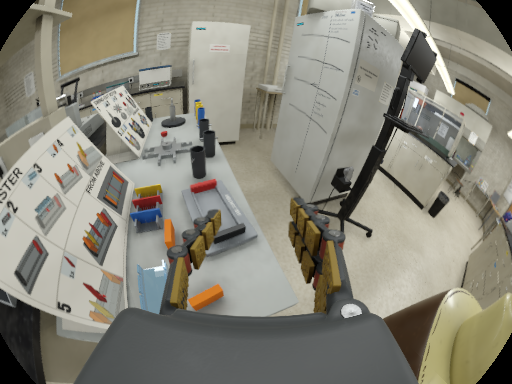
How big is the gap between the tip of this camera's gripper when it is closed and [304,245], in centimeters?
5.2

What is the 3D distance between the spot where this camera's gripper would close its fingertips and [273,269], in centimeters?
20.9

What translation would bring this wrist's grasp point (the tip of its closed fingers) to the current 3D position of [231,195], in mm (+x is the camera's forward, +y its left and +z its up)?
(315, 66, 22)

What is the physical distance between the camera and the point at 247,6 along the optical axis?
1.640 meters

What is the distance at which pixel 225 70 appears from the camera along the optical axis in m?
1.769

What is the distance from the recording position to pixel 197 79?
1.721 m

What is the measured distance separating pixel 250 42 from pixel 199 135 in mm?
2592

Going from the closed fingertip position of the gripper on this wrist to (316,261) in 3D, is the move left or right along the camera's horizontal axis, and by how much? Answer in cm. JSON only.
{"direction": "right", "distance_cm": 4.5}

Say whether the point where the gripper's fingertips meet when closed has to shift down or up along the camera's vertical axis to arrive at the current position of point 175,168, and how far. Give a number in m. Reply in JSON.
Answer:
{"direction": "up", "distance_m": 0.111}

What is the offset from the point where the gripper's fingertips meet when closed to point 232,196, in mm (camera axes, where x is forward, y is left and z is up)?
(313, 63, 19)

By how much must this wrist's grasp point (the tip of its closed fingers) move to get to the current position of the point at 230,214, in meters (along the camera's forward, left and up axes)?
(0.242, 0.059, -0.021)

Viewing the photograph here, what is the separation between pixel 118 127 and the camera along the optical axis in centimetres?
49.0

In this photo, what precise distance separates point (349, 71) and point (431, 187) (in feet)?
7.689

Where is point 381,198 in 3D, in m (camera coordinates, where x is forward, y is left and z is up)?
(2.042, -1.765, -0.091)

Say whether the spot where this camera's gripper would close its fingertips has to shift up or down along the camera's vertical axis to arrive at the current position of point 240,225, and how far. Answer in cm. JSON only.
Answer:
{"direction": "down", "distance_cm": 3.8}

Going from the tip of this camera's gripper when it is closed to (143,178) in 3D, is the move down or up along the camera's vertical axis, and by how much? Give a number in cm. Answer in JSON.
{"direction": "up", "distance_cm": 7.6}

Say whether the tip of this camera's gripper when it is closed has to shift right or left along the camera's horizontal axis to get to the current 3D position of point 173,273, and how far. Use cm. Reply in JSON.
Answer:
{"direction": "left", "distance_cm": 4.4}

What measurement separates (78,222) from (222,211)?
1.064ft

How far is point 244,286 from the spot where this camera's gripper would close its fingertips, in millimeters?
195

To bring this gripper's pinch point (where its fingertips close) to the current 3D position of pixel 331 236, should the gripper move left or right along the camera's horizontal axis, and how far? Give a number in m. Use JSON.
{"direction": "right", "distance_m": 0.046}
